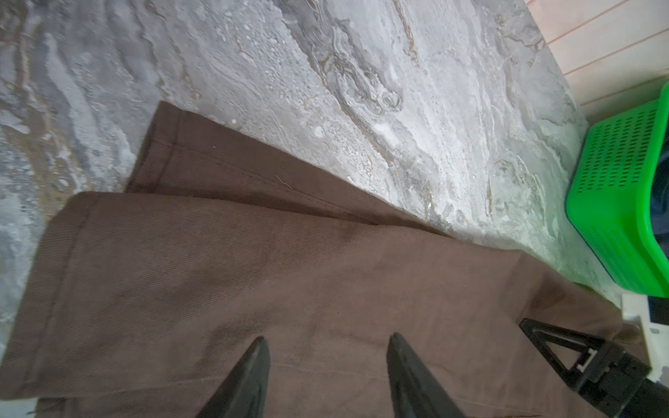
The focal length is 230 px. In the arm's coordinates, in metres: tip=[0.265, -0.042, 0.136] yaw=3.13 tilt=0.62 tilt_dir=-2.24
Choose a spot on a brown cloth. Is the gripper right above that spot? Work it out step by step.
Brown cloth: pixel (289, 271)
Spot straight below the gripper: (272, 285)
Offset right in the image ~ 0.014 m
Offset up in the image ~ 0.009 m
Image right, in the arm's axes = (cos(yaw), sin(yaw)) = (cos(3.13), sin(3.13)) = (-1.000, 0.012)
Image up, in the arm's axes = (-sin(yaw), cos(yaw)) = (-0.012, -1.000)
Move = offset right * image right + offset up * image up = 0.014 * (-1.000, 0.012) + 0.009 * (-0.012, -1.000) = (-0.014, -0.009) m
Goal = tip + move = (0.265, -0.042) + (-0.014, -0.009) = (0.251, -0.051) m
Length of the move = sqrt((-0.014)**2 + (-0.009)**2) = 0.017 m
Lined up (within 0.02 m)? 0.017 < 0.02, so yes
